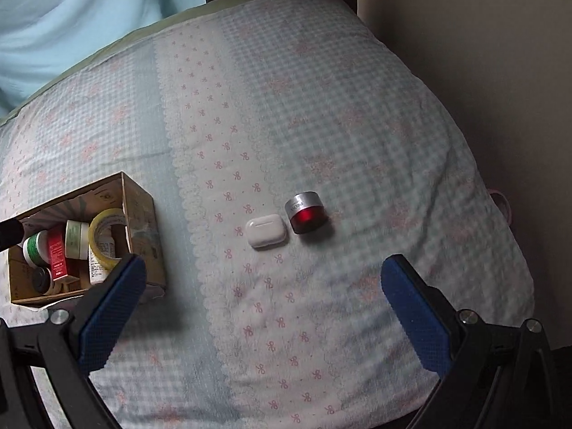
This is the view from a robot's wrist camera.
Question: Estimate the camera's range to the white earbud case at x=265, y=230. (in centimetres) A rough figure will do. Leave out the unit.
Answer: 40

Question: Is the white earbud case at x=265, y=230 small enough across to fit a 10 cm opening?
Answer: Yes.

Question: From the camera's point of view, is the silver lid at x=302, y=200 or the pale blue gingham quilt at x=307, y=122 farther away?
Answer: pale blue gingham quilt

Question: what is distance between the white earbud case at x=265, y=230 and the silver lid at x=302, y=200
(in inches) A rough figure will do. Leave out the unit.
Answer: 3

